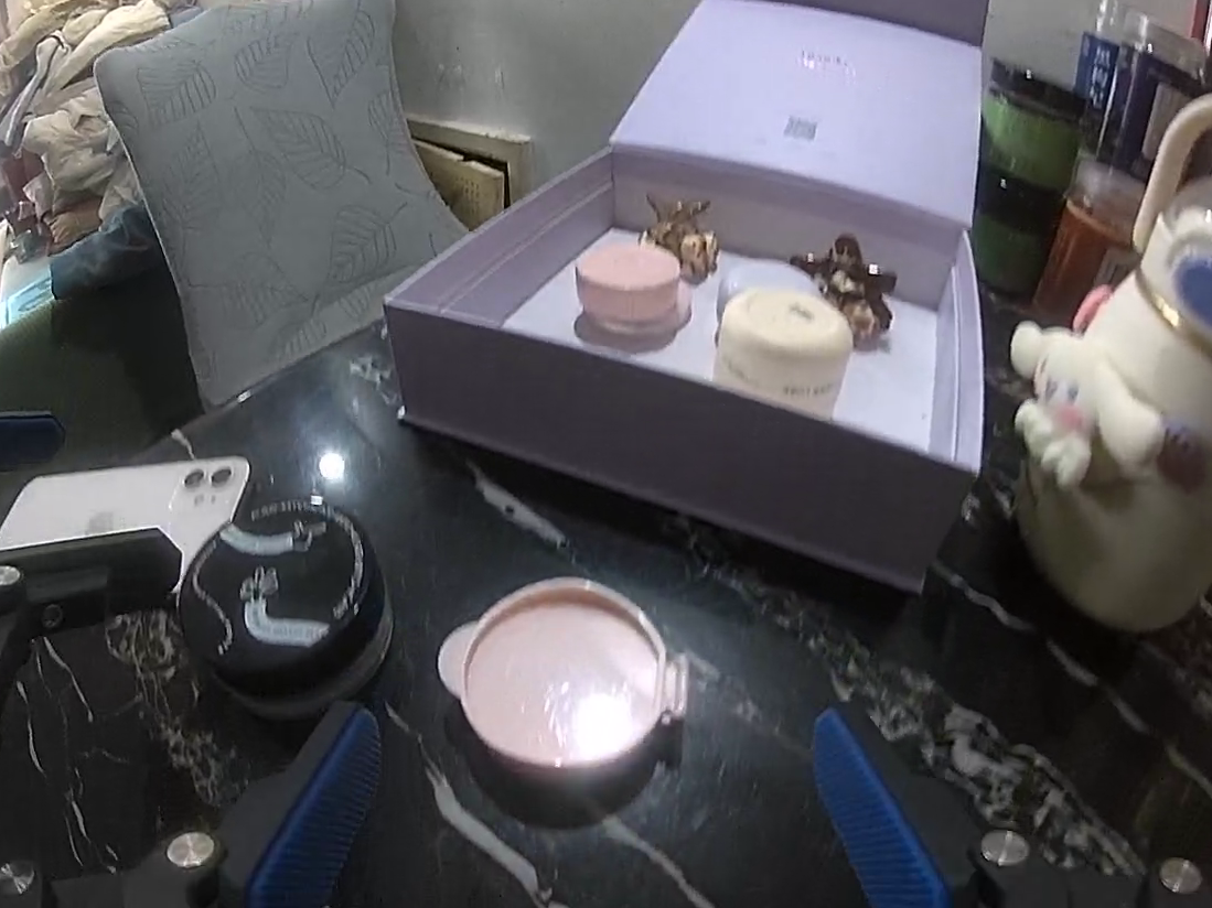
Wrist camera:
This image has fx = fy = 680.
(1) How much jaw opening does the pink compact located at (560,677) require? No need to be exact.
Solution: around 6 centimetres
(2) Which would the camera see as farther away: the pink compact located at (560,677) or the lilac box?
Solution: the lilac box
